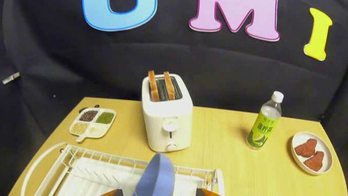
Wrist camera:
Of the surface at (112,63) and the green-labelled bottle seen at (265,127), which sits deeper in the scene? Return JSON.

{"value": "surface at (112,63)"}

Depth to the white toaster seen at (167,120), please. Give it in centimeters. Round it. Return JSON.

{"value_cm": 39}

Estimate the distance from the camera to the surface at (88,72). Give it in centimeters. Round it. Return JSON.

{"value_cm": 67}

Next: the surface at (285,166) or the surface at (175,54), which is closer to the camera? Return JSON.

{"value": "surface at (285,166)"}

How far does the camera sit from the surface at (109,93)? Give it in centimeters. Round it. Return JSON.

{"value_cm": 73}

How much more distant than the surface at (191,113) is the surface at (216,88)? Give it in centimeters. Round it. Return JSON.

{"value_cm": 28}

